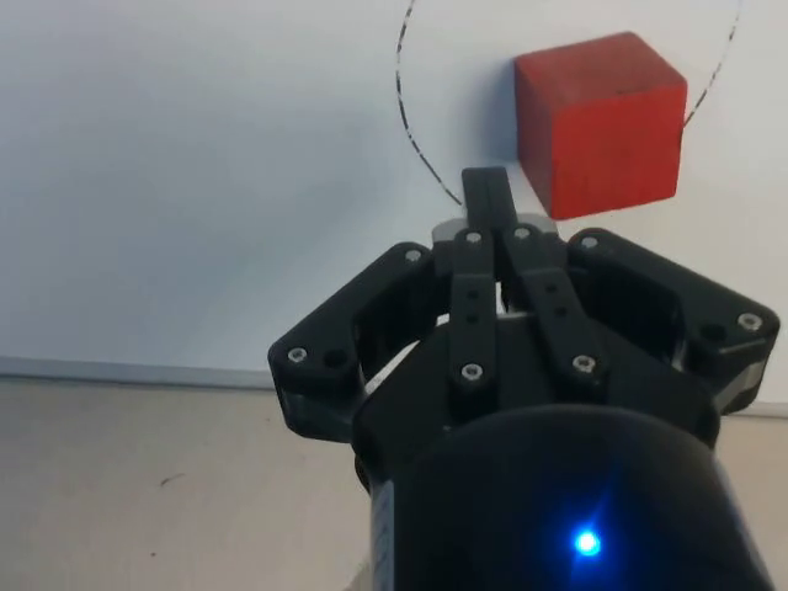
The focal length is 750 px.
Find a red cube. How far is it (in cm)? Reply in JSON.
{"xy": [600, 101], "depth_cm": 26.8}
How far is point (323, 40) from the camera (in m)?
0.292
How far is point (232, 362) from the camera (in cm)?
39.7
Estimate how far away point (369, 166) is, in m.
0.331
